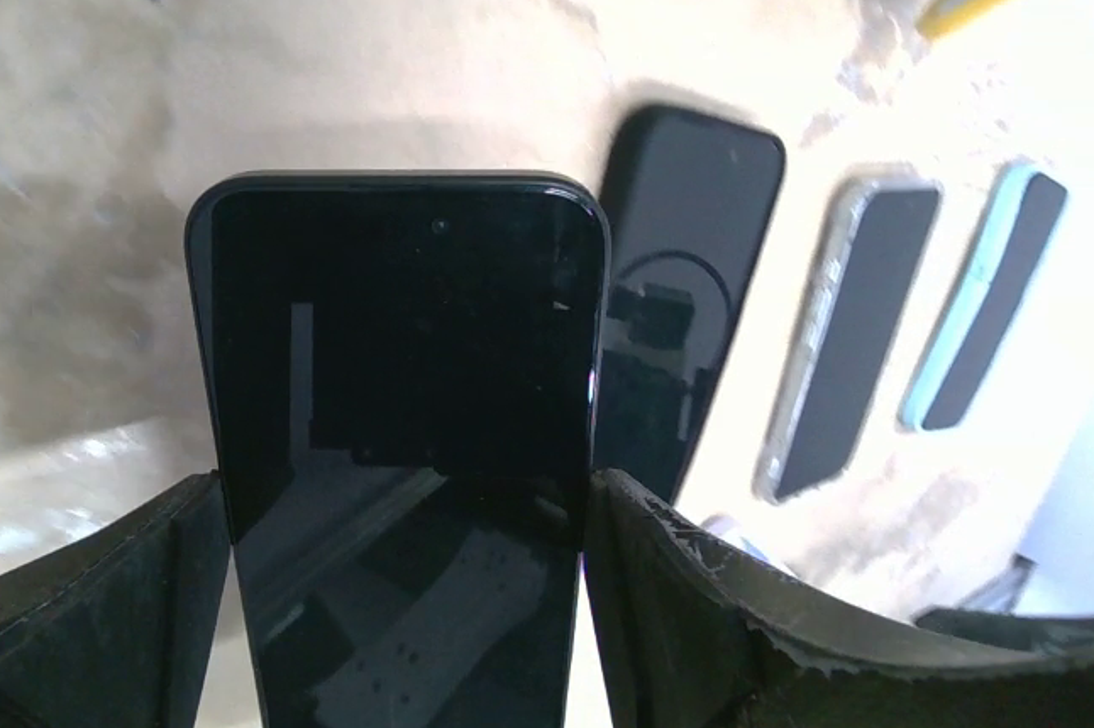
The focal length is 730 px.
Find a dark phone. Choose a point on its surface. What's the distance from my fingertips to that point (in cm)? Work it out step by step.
Where the fingertips would meet: pixel (411, 487), depth ≈ 14.8 cm
Dark phone: pixel (900, 209), depth ≈ 30.4 cm
Forward = object depth − fingertip depth = 30.4 − 14.8 = 15.6 cm
Right of the fingertips ≈ 19.7 cm
Down from the fingertips ≈ -9.0 cm
Straight-line distance = √(forward² + right² + down²) = √(15.6² + 19.7² + (-9.0)²) = 26.7 cm
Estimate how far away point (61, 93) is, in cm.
13.1
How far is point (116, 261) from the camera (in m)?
0.147
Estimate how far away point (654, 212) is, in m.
0.220
